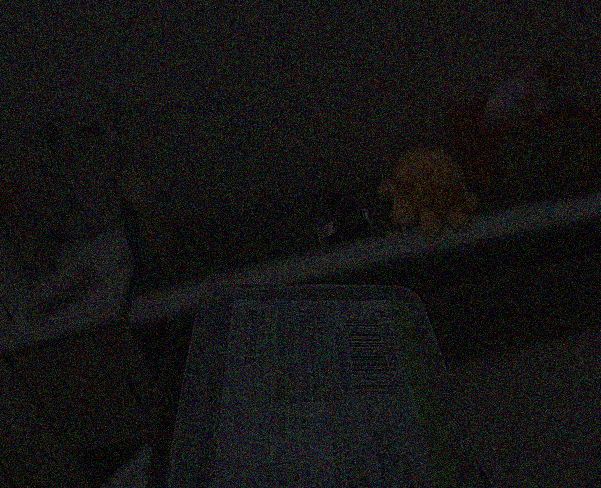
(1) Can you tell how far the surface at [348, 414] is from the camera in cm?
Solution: about 9.1 cm
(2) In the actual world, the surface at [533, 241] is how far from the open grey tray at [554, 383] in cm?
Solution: about 7.5 cm
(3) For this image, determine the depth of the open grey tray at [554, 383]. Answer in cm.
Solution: about 22.5 cm
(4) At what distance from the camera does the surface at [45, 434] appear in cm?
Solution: about 96.2 cm
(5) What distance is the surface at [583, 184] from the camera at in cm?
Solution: about 102.3 cm
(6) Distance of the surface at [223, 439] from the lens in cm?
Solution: about 8.6 cm
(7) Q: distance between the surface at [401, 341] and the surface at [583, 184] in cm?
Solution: about 112.1 cm
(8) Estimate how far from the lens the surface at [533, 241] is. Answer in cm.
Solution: about 24.6 cm
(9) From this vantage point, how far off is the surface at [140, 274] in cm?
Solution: about 106.7 cm
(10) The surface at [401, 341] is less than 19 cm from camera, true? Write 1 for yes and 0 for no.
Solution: 1
